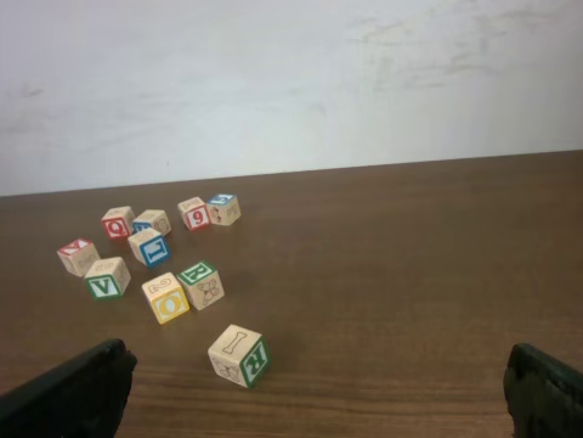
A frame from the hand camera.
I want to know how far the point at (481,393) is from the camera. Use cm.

25.8 cm

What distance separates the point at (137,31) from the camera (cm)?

57.1 cm

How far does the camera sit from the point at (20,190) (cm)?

75.3 cm

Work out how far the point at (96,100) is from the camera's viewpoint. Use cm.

63.6 cm

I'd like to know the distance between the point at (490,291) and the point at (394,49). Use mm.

352 mm

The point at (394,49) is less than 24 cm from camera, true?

no

